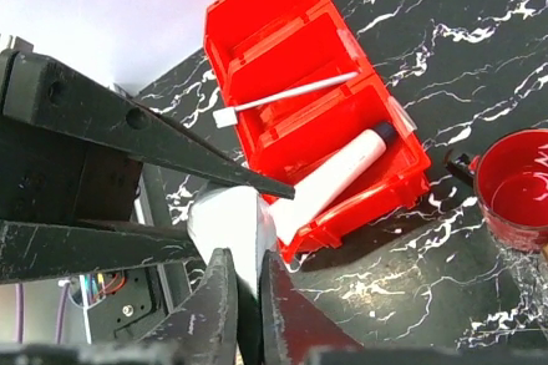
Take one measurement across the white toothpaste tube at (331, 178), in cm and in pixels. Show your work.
Real size ≈ 3.5 cm
Edges: (320, 166), (343, 190)
Apparent size = sqrt((343 - 320)^2 + (190 - 166)^2) = 33 px
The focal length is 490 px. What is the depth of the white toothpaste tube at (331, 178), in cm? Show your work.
Distance = focal length * real size / apparent size = 490 * 3.5 / 33 = 52.0 cm
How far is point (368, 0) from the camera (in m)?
0.636
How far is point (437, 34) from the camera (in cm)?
57.2
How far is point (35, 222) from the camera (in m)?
0.176
